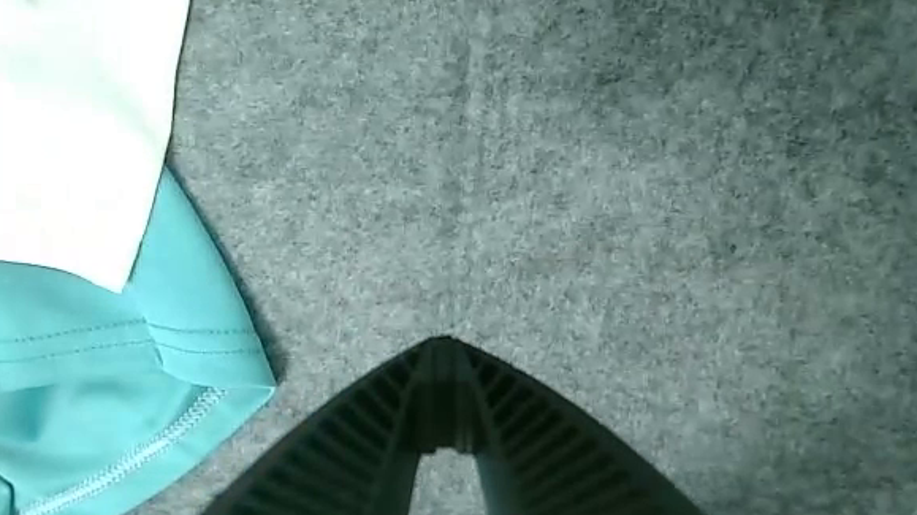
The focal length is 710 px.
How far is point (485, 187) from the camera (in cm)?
22.1
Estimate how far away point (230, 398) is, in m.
0.24
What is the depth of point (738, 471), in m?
0.24
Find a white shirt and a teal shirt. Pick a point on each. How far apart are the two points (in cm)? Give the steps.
White shirt: pixel (78, 61), depth ≈ 20.5 cm
Teal shirt: pixel (102, 393), depth ≈ 24.1 cm
Difference in the image plane ≈ 10.4 cm
Depth difference = 24.1 - 20.5 = 3.6 cm
Straight-line distance = √(difference in the image plane² + depth difference²) = √(10.4² + 3.6²) = 11.0 cm
